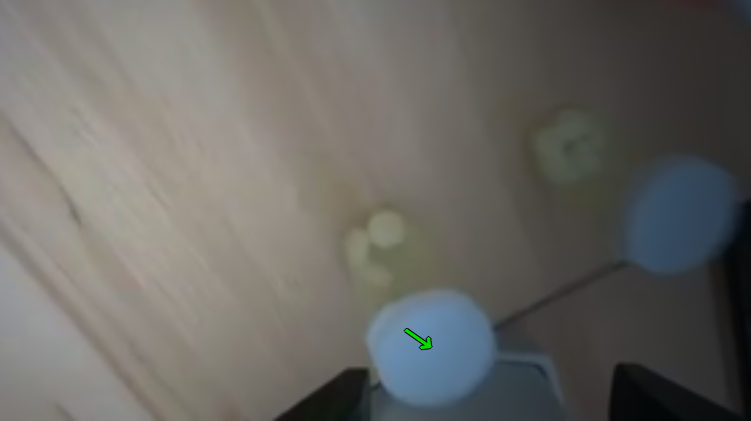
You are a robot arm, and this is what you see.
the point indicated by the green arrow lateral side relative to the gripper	Left.
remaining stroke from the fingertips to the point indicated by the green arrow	1 in.
